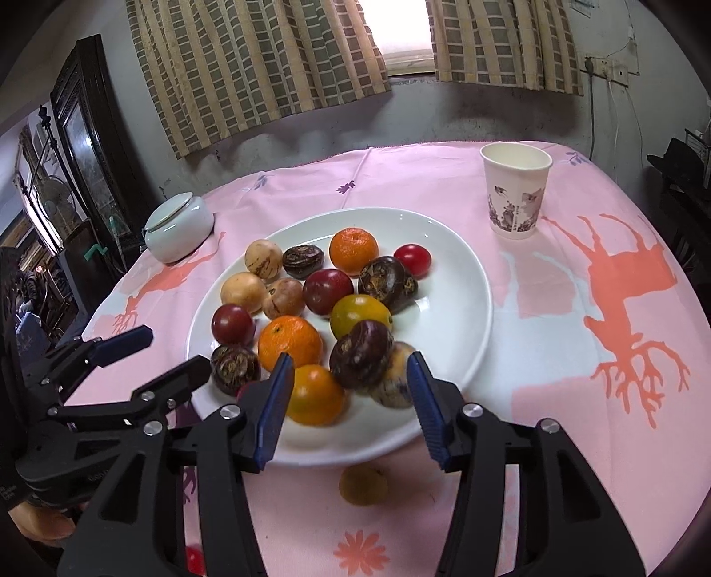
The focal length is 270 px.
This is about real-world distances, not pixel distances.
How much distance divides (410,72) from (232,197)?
0.666m

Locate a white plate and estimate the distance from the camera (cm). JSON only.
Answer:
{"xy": [457, 275], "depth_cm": 20.8}

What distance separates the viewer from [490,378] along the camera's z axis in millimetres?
159

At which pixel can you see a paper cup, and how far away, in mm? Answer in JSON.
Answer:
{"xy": [515, 195], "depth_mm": 201}

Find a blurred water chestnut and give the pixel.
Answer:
[362, 352]

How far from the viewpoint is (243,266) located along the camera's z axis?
27.9 cm

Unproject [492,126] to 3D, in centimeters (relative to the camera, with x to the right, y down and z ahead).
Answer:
(46.7, -54.3, 70.3)

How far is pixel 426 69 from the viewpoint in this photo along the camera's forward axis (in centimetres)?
62.2

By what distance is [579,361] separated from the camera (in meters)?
0.136

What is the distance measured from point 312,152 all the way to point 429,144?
2.036 feet

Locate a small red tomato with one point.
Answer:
(194,560)

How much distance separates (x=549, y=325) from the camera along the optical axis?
0.541 feet

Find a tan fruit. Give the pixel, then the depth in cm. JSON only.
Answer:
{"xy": [395, 381], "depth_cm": 14.1}

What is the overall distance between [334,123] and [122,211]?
3.806 ft

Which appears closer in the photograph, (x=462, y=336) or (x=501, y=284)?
(x=462, y=336)

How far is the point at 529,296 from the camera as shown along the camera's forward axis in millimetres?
188

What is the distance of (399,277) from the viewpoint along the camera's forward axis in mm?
199

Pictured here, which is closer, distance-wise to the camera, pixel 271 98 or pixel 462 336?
pixel 462 336

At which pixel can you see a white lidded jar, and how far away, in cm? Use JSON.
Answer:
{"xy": [177, 228], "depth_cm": 37.1}

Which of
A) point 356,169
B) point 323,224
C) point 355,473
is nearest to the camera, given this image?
point 355,473

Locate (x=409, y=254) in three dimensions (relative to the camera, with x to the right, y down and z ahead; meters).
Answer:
(0.047, -0.029, 0.219)

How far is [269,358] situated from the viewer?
173 mm

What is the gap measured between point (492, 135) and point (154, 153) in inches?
59.87
